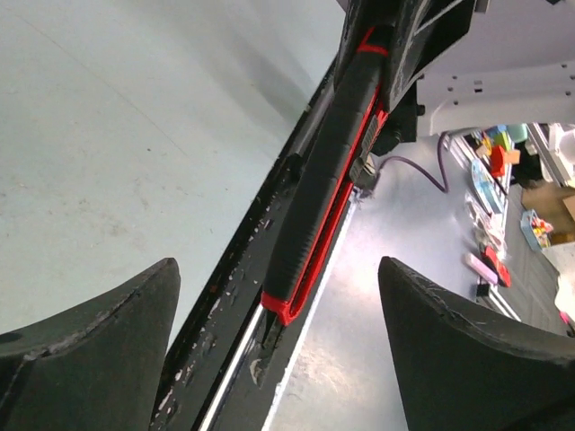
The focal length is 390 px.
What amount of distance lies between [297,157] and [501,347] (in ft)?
1.564

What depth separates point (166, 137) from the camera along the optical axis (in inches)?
16.24

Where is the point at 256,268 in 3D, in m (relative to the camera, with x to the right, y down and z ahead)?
(-0.037, 0.063, 0.453)

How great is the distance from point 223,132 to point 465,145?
0.653 m

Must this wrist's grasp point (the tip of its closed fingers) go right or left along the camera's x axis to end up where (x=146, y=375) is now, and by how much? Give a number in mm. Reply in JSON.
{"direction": "left", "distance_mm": 37}

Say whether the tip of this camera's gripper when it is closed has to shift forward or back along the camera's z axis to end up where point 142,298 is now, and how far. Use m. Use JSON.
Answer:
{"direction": "back", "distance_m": 0.043}

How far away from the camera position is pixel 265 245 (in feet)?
1.528

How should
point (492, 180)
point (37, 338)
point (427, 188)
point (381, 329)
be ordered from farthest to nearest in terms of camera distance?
point (492, 180) > point (427, 188) > point (381, 329) > point (37, 338)

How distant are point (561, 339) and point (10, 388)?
91 mm

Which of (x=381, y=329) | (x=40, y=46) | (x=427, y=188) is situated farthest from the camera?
(x=427, y=188)

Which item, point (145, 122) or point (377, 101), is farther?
point (145, 122)

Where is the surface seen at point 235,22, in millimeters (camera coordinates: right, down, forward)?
(-68, -254, 507)

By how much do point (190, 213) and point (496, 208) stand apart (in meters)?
0.769

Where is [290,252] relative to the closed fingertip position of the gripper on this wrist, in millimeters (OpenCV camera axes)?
(5, -3, 12)

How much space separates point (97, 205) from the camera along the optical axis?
0.354 metres

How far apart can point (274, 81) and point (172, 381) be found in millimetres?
394

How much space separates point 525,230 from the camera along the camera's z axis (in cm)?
333.4

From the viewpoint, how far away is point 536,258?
3423 millimetres

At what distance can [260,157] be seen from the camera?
0.492 m

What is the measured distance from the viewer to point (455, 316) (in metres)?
0.087

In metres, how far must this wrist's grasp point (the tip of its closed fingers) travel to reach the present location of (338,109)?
0.070

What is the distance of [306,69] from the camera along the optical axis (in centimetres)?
58.2

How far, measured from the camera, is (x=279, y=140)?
0.520 meters

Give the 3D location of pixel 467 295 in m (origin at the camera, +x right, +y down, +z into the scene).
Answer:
(0.358, 0.160, 0.767)

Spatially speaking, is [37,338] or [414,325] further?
[414,325]

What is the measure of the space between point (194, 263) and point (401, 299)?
31.8cm

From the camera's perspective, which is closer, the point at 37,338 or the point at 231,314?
the point at 37,338
